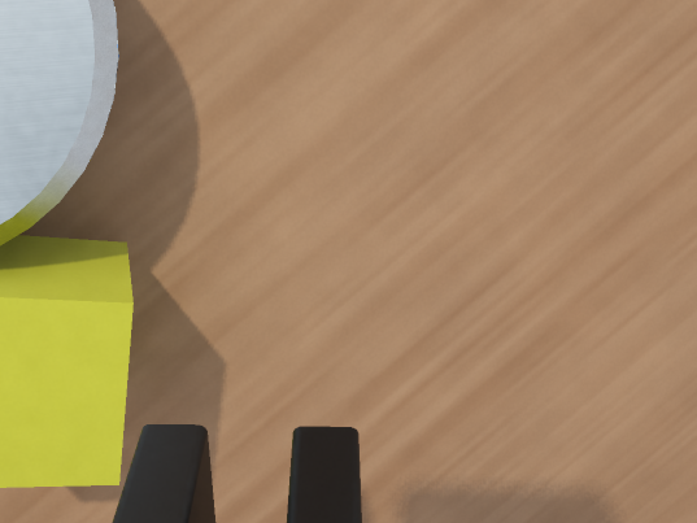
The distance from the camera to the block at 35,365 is 5.6 inches.
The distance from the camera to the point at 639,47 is 8.1 inches.
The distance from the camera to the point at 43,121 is 5.3 inches.
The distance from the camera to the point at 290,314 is 7.9 inches.
